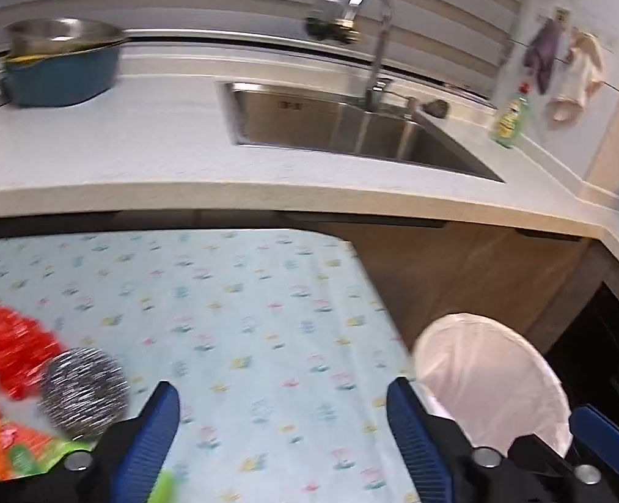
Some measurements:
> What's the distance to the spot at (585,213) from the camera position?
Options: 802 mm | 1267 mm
802 mm
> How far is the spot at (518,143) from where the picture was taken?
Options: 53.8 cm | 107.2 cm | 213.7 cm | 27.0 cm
107.2 cm
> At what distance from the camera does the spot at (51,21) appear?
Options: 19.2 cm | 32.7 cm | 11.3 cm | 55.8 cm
55.8 cm
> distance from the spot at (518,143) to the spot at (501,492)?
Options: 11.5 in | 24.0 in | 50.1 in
50.1 in
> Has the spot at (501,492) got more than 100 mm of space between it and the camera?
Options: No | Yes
No
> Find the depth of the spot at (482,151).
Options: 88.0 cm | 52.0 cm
88.0 cm
